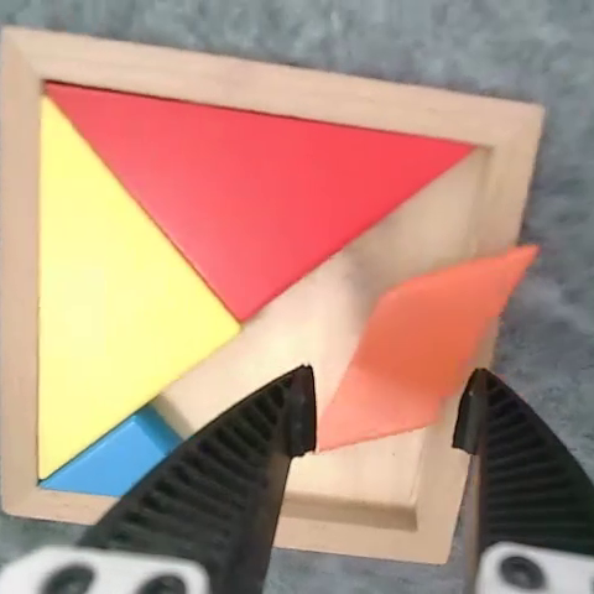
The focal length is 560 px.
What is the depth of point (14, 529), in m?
0.16
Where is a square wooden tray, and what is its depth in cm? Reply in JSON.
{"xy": [262, 82], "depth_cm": 12.3}
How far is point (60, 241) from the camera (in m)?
0.13
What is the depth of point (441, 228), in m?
0.14
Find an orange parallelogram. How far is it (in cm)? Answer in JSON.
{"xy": [416, 340], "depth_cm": 12.9}
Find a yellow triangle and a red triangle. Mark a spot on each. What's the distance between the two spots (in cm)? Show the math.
Yellow triangle: at (114, 285), depth ≈ 13.4 cm
Red triangle: at (250, 185), depth ≈ 12.7 cm
Difference in the image plane ≈ 4.1 cm
Depth difference = 13.4 - 12.7 = 0.7 cm
Distance = √(difference in the image plane² + depth difference²) = √(4.1² + 0.7²) = 4.2 cm
